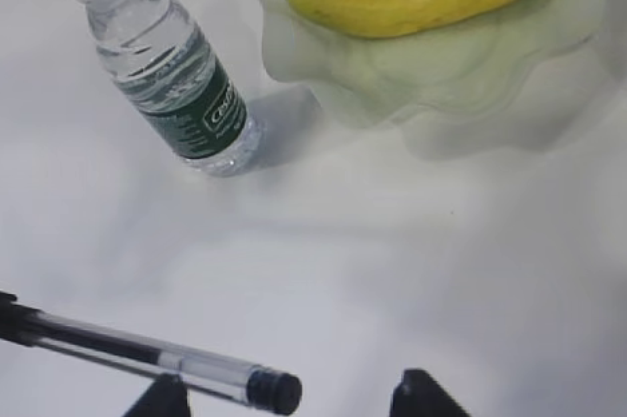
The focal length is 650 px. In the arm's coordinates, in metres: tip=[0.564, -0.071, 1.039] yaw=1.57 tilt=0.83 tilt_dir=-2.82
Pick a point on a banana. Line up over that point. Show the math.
Banana: at (405, 0)
Where the gripper would land: (302, 397)
Gap right in the picture ≈ 0.007 m
Gap up in the picture ≈ 0.287 m
Picture right, in the arm's axes = (cos(yaw), sin(yaw)) = (cos(1.57), sin(1.57)) = (0.001, 1.000)
Picture up, in the arm's axes = (-sin(yaw), cos(yaw)) = (-1.000, 0.001)
Move = gap right × picture right + gap up × picture up = 0.007 × (0.001, 1.000) + 0.287 × (-1.000, 0.001) = (-0.287, 0.007) m
New position = tip + move = (0.564, -0.071) + (-0.287, 0.007) = (0.277, -0.064) m
Distance to move = √((-0.287)² + 0.007²) = 0.287 m
Already lined up (within 0.02 m)? 0.287 ≥ 0.02, so no
